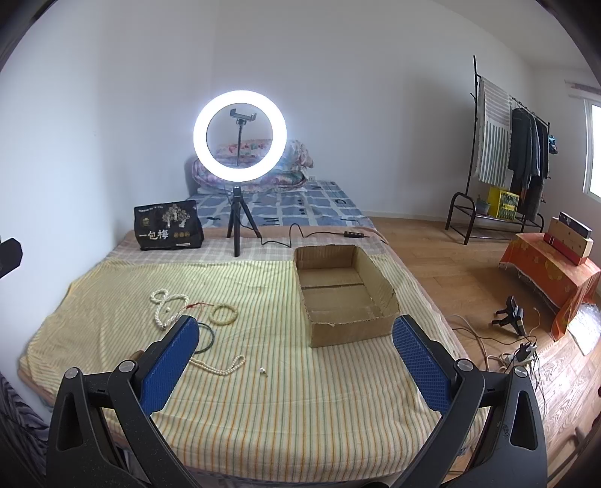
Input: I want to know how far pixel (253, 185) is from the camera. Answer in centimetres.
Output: 137.8
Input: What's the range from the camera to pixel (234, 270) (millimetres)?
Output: 582
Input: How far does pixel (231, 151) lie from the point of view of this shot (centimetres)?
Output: 125.5
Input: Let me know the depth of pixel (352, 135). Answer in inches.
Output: 66.3
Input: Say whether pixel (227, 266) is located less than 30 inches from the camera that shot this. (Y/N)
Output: Y.
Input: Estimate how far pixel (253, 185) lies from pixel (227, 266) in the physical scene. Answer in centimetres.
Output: 90.0
